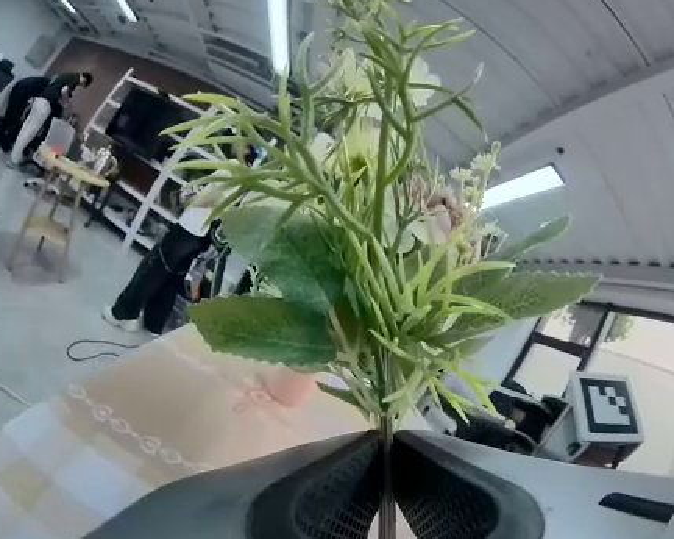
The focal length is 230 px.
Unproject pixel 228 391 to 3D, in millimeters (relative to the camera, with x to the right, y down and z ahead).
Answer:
(-143, 147, 267)

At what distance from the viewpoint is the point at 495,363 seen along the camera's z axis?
2666 millimetres

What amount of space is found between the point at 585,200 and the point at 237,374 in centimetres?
281.7

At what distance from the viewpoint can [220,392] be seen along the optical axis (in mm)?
256

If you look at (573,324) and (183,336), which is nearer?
(183,336)

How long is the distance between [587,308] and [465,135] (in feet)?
8.546

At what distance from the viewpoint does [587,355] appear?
1.674 meters

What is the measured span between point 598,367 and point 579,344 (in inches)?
15.12

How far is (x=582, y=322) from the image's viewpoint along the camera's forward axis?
76.41 inches

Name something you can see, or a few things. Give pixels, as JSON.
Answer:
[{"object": "stems", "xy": [384, 519]}]

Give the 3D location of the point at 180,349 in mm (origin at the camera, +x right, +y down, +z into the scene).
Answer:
(-219, 99, 292)

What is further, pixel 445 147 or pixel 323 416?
pixel 445 147

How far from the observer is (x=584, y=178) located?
1360mm

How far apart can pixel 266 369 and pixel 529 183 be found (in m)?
2.239

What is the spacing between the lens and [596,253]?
5.774ft

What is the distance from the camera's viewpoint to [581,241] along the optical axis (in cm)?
186.0

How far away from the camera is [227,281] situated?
262.3cm

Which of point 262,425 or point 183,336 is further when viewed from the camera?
point 183,336
